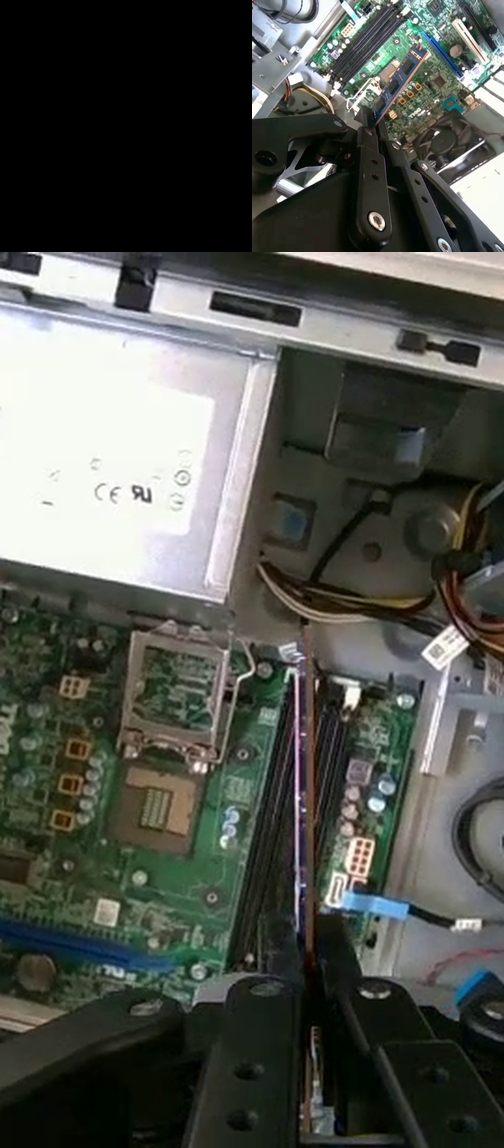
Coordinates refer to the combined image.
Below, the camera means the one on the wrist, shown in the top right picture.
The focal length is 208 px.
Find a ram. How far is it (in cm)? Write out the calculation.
Location: (400, 81)
Opposite edges: (373, 115), (421, 48)
Size in pixels = sqrt((421 - 373)^2 + (115 - 48)^2) = 82 px
Physical size: about 5.3 cm
Distance from the camera = focal length * physical size / size in pixels = 208 * 5.3 / 82 = 13.4 cm
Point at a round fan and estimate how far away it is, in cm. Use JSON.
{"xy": [442, 141], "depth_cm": 31.2}
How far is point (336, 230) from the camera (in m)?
0.061
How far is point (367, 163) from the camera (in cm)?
8.7
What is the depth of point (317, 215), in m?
0.063
